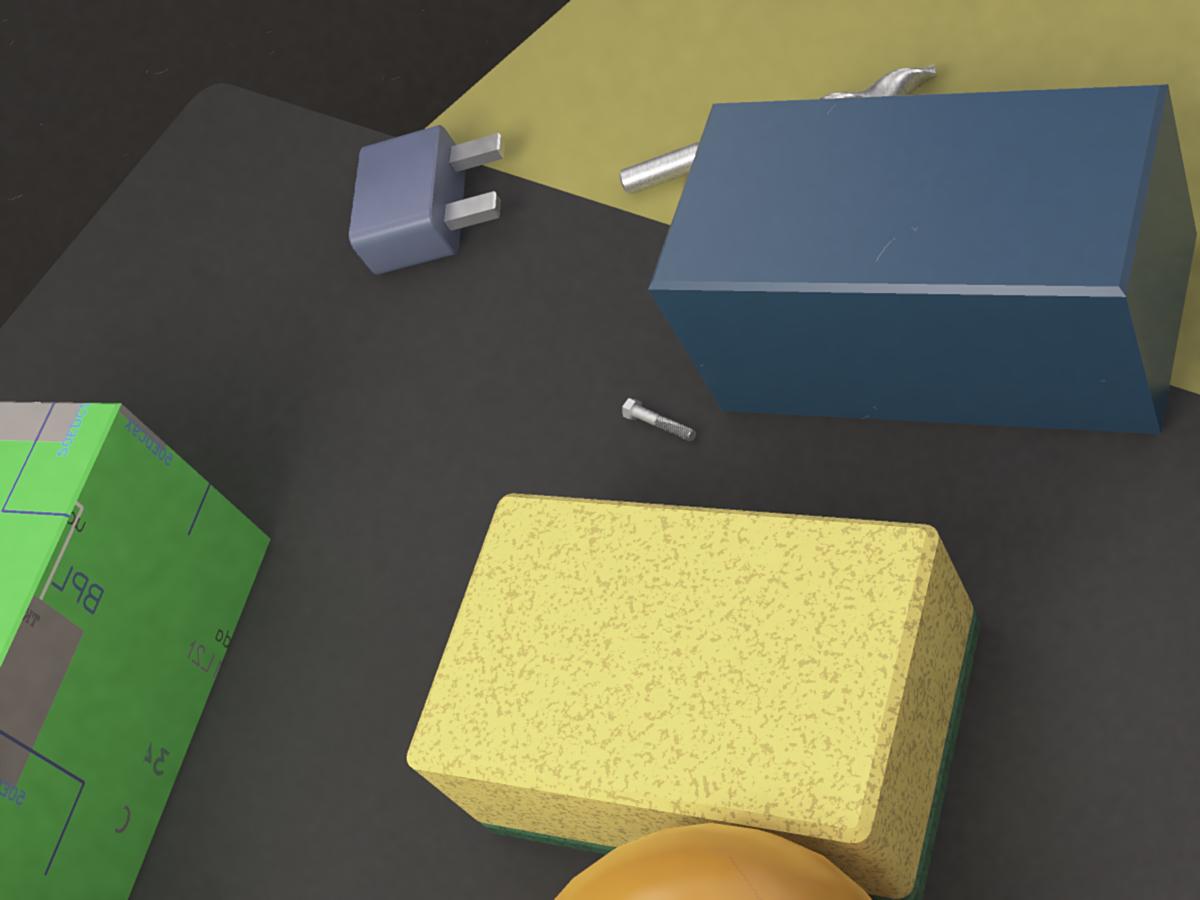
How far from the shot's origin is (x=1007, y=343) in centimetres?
35.1

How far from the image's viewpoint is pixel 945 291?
1.123 feet

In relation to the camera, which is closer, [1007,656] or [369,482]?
[1007,656]

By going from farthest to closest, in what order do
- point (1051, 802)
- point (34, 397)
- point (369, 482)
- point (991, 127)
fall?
point (34, 397), point (369, 482), point (991, 127), point (1051, 802)

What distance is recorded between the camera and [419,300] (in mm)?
476

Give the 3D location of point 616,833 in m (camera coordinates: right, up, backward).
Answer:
(0.003, -0.077, -0.344)

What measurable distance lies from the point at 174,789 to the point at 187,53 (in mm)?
389

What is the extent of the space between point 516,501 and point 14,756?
0.12 m

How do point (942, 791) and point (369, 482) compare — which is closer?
point (942, 791)

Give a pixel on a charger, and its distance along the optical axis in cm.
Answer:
[418,197], 47.1 cm

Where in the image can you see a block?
(937, 257)

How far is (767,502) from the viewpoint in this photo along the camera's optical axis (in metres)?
0.40

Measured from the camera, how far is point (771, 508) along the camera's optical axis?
0.39 m

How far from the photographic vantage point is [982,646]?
35.5 cm

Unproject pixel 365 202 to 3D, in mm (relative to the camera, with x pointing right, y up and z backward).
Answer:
(-65, 69, -479)

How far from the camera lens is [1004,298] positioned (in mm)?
338

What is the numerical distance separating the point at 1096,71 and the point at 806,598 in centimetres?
17.6

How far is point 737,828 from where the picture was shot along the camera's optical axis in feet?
0.99

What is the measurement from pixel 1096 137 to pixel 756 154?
74 millimetres
